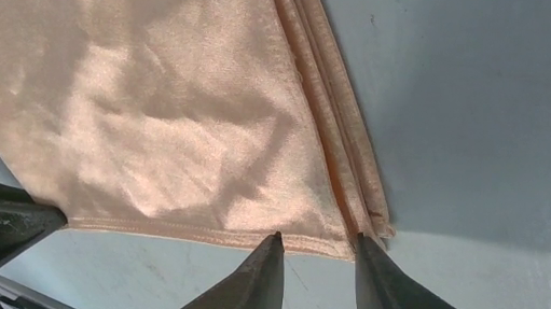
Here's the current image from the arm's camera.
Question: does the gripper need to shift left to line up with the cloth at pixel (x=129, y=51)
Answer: Yes

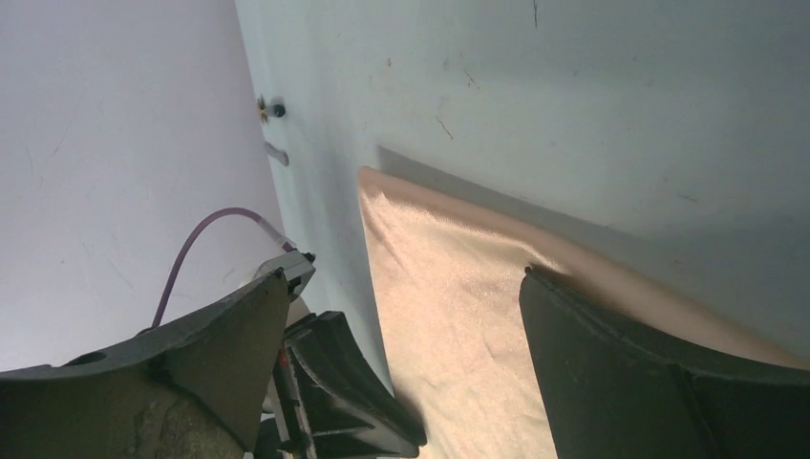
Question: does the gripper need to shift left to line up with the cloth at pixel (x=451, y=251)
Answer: No

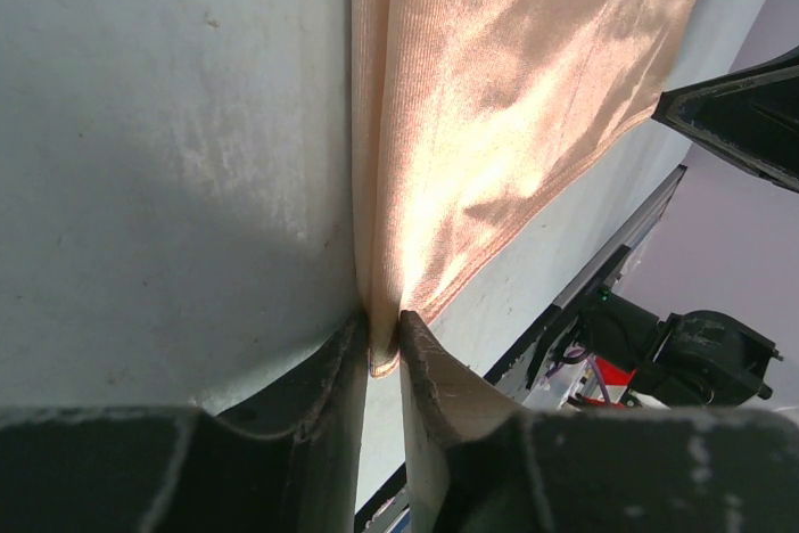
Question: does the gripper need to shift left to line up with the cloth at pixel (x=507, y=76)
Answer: No

